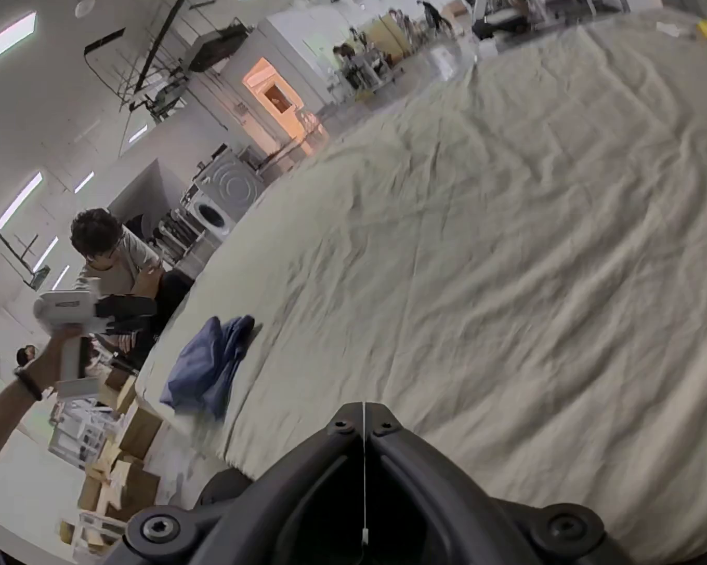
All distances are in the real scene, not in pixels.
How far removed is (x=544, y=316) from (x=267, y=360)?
35.6 cm

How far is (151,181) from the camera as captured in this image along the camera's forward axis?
5895mm

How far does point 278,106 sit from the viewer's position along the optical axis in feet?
22.01

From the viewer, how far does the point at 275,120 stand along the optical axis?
697.0 cm

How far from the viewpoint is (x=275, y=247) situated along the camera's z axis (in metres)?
0.70

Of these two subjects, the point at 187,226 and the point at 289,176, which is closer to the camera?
the point at 289,176

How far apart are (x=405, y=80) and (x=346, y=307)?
489.2cm

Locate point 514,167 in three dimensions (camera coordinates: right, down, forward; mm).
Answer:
(207, -148, 326)

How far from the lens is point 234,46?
5.48 meters

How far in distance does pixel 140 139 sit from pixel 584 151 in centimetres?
846.1

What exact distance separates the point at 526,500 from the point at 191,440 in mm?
485

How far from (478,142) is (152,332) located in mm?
1331

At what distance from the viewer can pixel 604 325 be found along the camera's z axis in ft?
0.53

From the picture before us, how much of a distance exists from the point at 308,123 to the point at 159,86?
4209mm

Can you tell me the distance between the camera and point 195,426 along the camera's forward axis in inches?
16.73

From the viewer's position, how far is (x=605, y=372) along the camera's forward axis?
0.14m

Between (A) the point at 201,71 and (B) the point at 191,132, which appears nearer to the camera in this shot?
(A) the point at 201,71

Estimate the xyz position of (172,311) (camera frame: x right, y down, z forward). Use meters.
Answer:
(-0.819, 0.133, 1.178)

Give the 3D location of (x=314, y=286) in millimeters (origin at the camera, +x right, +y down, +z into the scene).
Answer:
(-61, 7, 452)

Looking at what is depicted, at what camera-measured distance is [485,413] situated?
18.7 cm

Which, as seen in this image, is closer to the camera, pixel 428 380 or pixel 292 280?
pixel 428 380

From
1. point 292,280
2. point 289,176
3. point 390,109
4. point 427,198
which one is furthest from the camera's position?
point 289,176

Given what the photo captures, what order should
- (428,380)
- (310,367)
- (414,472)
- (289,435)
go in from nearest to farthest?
(414,472)
(428,380)
(289,435)
(310,367)
